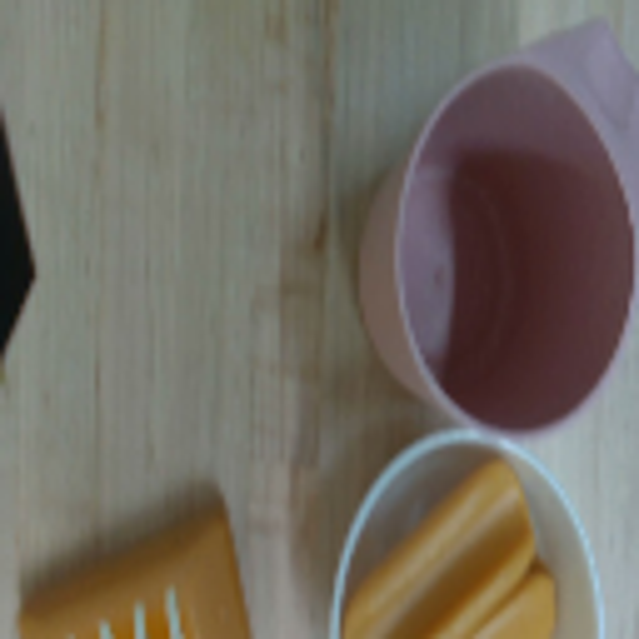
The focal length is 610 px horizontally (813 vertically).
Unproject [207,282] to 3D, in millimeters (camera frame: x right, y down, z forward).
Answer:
(-53, -13, 289)

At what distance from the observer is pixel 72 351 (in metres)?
0.288

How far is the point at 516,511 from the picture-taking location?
0.269 m

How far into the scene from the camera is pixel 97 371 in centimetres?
28.8

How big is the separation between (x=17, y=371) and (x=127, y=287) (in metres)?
0.058

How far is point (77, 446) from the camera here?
0.288 metres

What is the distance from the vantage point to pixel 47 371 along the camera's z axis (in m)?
0.287

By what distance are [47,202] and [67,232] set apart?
13 millimetres

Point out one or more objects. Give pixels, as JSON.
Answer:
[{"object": "bread", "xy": [137, 601]}]

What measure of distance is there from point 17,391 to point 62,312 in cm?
3.4

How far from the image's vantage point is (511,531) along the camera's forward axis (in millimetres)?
269

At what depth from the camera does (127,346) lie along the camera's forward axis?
28.8 cm

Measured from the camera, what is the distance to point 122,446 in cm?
28.8

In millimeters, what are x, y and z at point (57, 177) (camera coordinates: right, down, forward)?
(-121, -48, 286)

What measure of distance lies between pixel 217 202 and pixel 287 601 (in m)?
0.144
